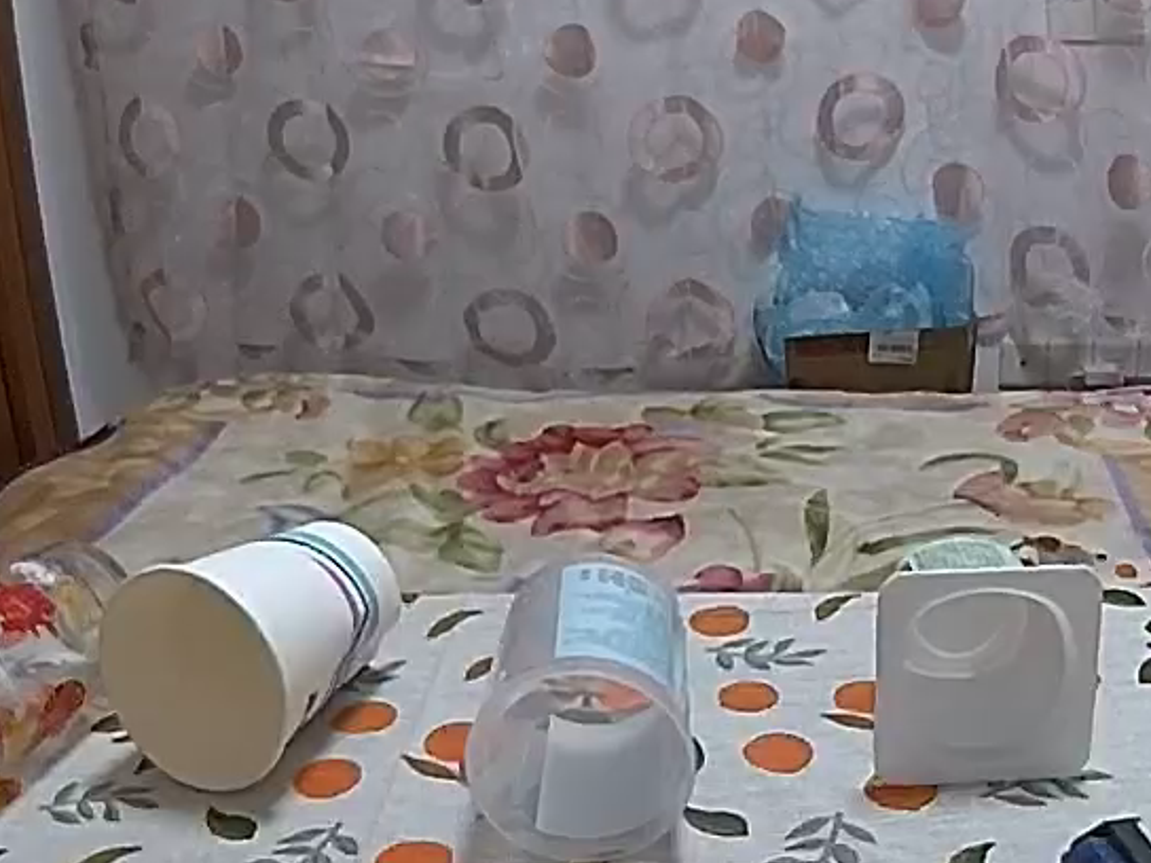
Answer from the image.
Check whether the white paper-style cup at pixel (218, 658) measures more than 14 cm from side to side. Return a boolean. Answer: False
